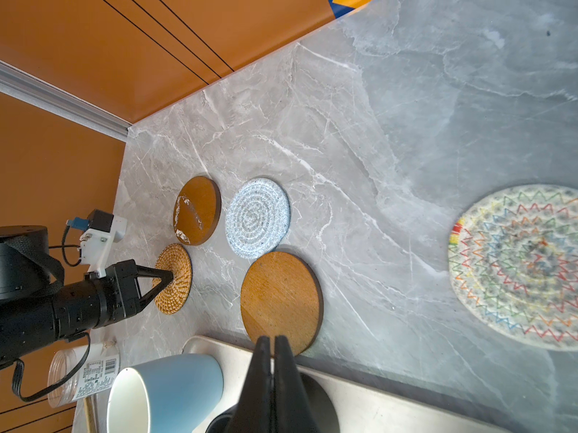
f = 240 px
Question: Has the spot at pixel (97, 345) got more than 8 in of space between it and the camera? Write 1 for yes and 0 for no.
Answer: 1

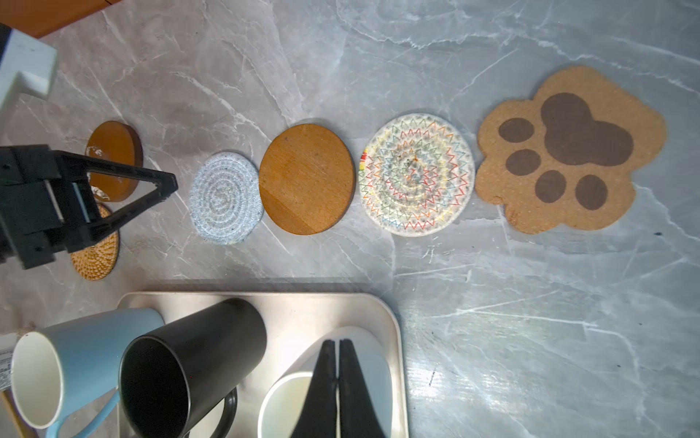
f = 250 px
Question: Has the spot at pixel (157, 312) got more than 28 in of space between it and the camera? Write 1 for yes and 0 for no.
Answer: 0

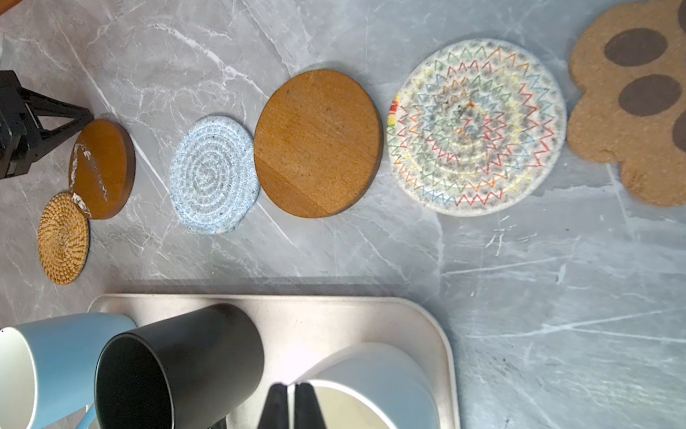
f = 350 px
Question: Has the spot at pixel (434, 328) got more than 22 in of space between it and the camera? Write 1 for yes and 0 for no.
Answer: 0

